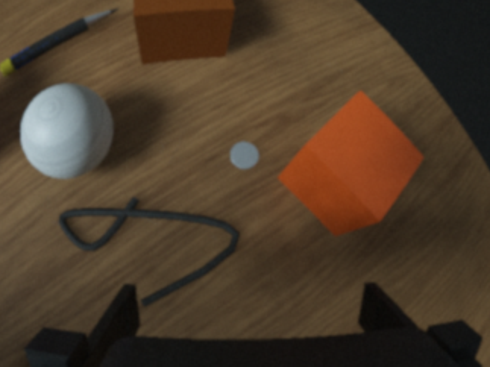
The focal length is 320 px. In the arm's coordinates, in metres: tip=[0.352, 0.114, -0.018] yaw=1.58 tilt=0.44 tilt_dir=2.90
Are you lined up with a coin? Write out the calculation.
Coin: pixel (245, 155)
Where the gripper would land: (231, 298)
Gap right in the picture ≈ 0.009 m
Gap up in the picture ≈ 0.091 m
Picture right, in the arm's axes = (cos(yaw), sin(yaw)) = (cos(1.58), sin(1.58)) = (-0.009, 1.000)
Picture up, in the arm's axes = (-sin(yaw), cos(yaw)) = (-1.000, -0.009)
Move = gap right × picture right + gap up × picture up = 0.009 × (-0.009, 1.000) + 0.091 × (-1.000, -0.009) = (-0.091, 0.008) m
New position = tip + move = (0.352, 0.114) + (-0.091, 0.008) = (0.261, 0.122) m
Distance to move = √((-0.091)² + 0.008²) = 0.091 m
Lined up (within 0.02 m)? 0.091 ≥ 0.02, so no
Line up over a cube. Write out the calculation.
Cube: pixel (352, 167)
Where the gripper would land: (231, 298)
Gap right in the picture ≈ 0.056 m
Gap up in the picture ≈ 0.067 m
Picture right, in the arm's axes = (cos(yaw), sin(yaw)) = (cos(1.58), sin(1.58)) = (-0.009, 1.000)
Picture up, in the arm's axes = (-sin(yaw), cos(yaw)) = (-1.000, -0.009)
Move = gap right × picture right + gap up × picture up = 0.056 × (-0.009, 1.000) + 0.067 × (-1.000, -0.009) = (-0.068, 0.055) m
New position = tip + move = (0.352, 0.114) + (-0.068, 0.055) = (0.284, 0.169) m
Distance to move = √((-0.068)² + 0.055²) = 0.087 m
Already lined up (within 0.02 m)? 0.087 ≥ 0.02, so no
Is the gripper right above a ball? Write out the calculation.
Ball: pixel (67, 131)
Where the gripper would land: (231, 298)
Gap right in the picture ≈ -0.090 m
Gap up in the picture ≈ 0.082 m
Picture right, in the arm's axes = (cos(yaw), sin(yaw)) = (cos(1.58), sin(1.58)) = (-0.009, 1.000)
Picture up, in the arm's axes = (-sin(yaw), cos(yaw)) = (-1.000, -0.009)
Move = gap right × picture right + gap up × picture up = -0.090 × (-0.009, 1.000) + 0.082 × (-1.000, -0.009) = (-0.081, -0.091) m
New position = tip + move = (0.352, 0.114) + (-0.081, -0.091) = (0.271, 0.023) m
Distance to move = √((-0.081)² + (-0.091)²) = 0.122 m
Lined up (within 0.02 m)? 0.122 ≥ 0.02, so no
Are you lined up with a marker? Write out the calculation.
Marker: pixel (52, 41)
Where the gripper would land: (231, 298)
Gap right in the picture ≈ -0.143 m
Gap up in the picture ≈ 0.184 m
Picture right, in the arm's axes = (cos(yaw), sin(yaw)) = (cos(1.58), sin(1.58)) = (-0.009, 1.000)
Picture up, in the arm's axes = (-sin(yaw), cos(yaw)) = (-1.000, -0.009)
Move = gap right × picture right + gap up × picture up = -0.143 × (-0.009, 1.000) + 0.184 × (-1.000, -0.009) = (-0.183, -0.145) m
New position = tip + move = (0.352, 0.114) + (-0.183, -0.145) = (0.169, -0.031) m
Distance to move = √((-0.183)² + (-0.145)²) = 0.233 m
Lined up (within 0.02 m)? 0.233 ≥ 0.02, so no
